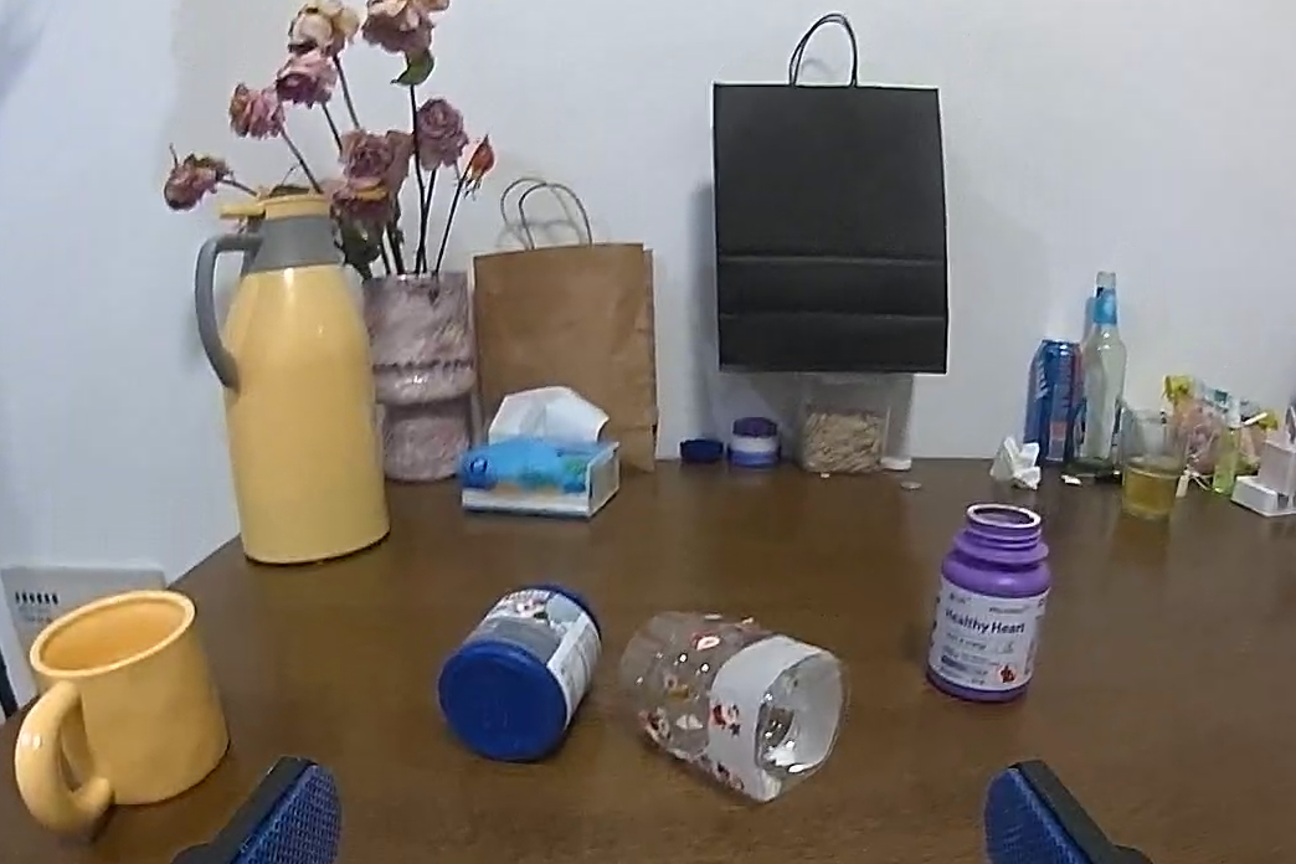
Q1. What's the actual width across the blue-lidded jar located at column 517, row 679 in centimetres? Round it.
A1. 6cm

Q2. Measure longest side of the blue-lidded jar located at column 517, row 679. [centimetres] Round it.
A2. 9cm

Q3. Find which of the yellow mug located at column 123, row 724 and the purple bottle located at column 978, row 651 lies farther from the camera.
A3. the purple bottle

